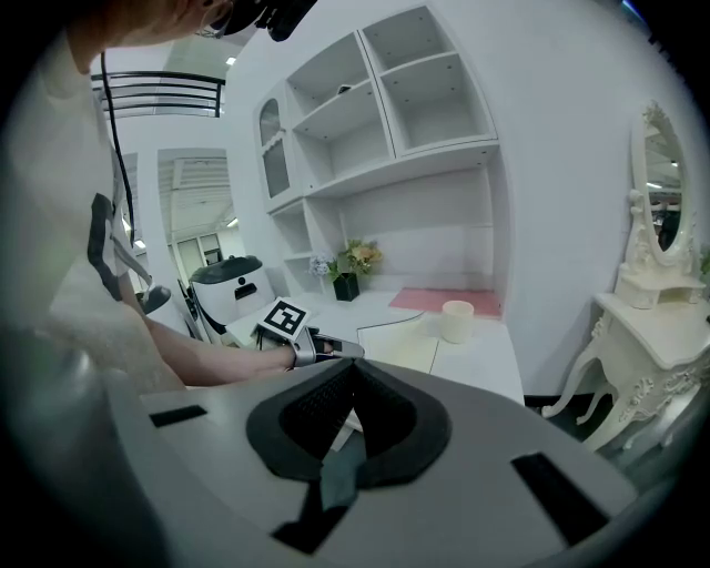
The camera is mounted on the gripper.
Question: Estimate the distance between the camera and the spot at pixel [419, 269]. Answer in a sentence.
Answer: The spot at pixel [419, 269] appears at a camera distance of 72.7 cm.

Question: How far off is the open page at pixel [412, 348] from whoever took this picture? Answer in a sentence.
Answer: The scene depth at the open page at pixel [412, 348] is 41.0 cm.

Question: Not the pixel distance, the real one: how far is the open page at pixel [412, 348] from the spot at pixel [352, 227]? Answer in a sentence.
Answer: The actual distance between the open page at pixel [412, 348] and the spot at pixel [352, 227] is close to 64.8 cm.

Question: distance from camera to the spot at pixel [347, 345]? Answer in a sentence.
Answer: The spot at pixel [347, 345] lies at roughly 29.3 cm from the camera.

